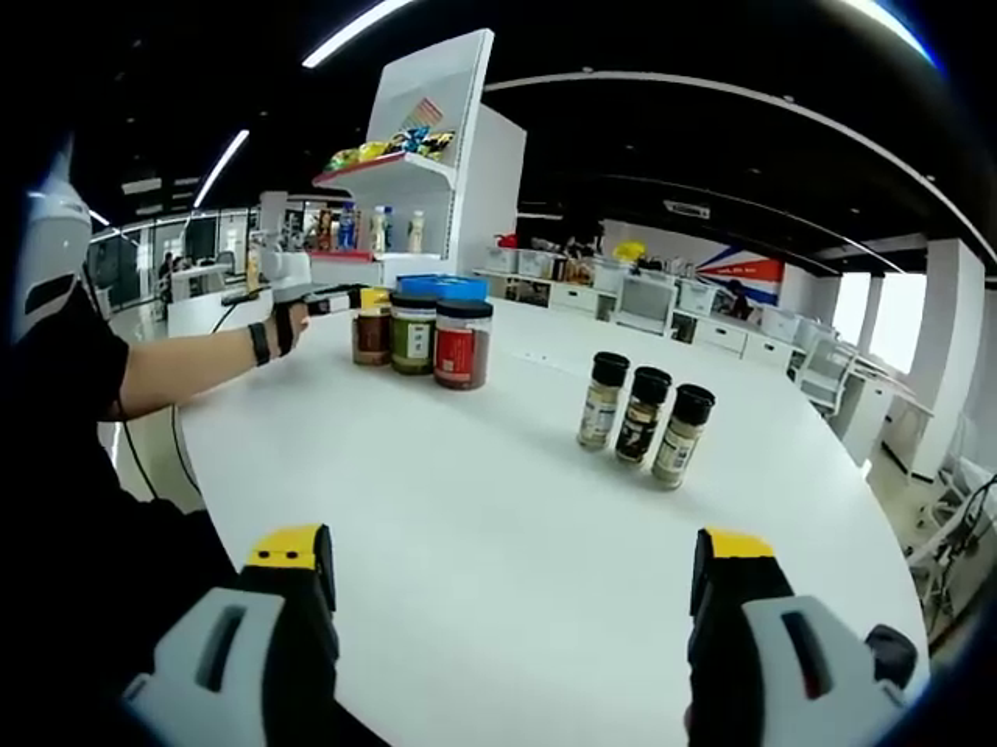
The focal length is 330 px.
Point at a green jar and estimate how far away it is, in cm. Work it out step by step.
Location: (413, 312)
Endpoints: (413, 294), (413, 374)
Apparent size = 374 - 294 = 80 px
True size ≈ 12.4 cm
Depth = focal length * true size / apparent size = 330 * 12.4 / 80 = 51.1 cm
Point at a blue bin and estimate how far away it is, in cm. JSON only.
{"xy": [444, 287], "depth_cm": 97.6}
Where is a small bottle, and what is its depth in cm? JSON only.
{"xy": [611, 366], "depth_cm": 33.6}
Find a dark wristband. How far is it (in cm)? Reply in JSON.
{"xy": [260, 349], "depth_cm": 36.4}
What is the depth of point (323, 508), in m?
0.227
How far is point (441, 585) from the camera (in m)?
0.186
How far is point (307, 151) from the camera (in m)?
3.467
